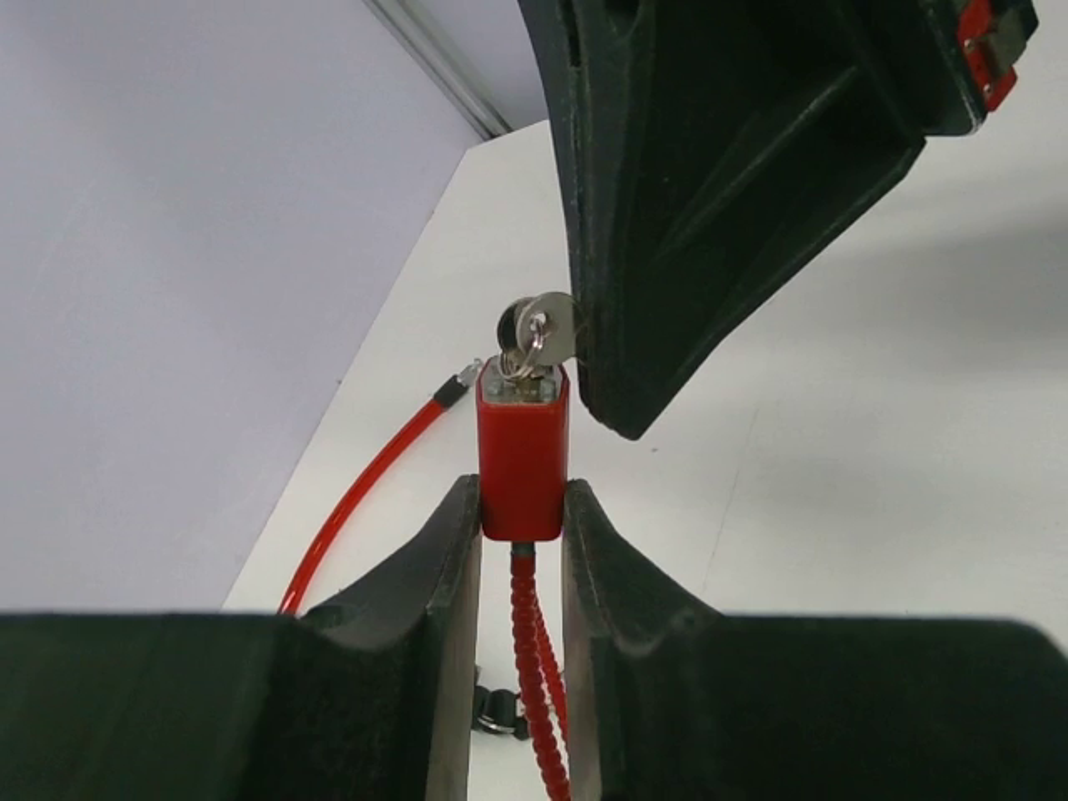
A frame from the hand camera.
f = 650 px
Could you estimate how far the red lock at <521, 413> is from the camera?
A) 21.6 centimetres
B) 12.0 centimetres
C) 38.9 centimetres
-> B
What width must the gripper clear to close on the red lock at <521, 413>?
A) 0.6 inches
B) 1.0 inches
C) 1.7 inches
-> A
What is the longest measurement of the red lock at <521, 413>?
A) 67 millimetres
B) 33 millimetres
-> B
